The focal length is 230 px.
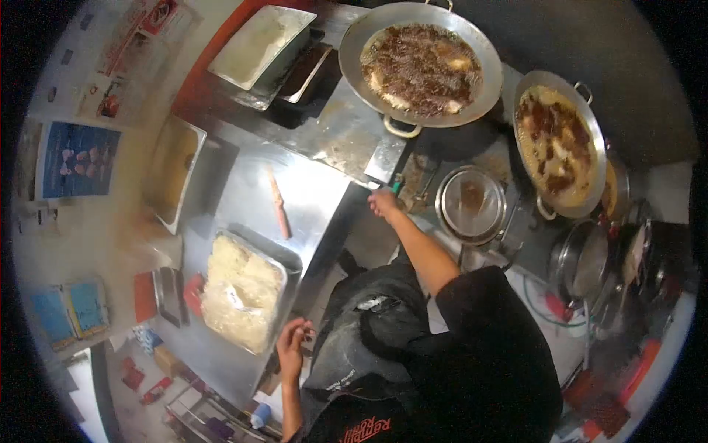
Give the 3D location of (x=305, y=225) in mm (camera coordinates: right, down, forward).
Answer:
(-150, 28, 614)

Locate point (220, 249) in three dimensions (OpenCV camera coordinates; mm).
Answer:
(-416, 101, 580)

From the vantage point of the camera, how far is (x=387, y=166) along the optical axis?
710 mm

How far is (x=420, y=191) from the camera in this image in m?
0.755

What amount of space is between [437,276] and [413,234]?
12.2 centimetres

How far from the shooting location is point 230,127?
65.9 centimetres

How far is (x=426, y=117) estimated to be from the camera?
1.824ft

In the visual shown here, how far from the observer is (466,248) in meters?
0.690

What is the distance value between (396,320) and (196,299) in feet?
2.526

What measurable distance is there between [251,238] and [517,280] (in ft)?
5.368

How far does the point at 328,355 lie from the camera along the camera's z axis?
0.419m

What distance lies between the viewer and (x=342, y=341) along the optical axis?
420 millimetres

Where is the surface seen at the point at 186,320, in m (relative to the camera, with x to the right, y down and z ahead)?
(-0.756, 0.456, 0.696)

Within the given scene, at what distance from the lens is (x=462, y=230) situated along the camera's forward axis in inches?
26.95

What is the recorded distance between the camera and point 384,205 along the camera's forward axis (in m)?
0.603
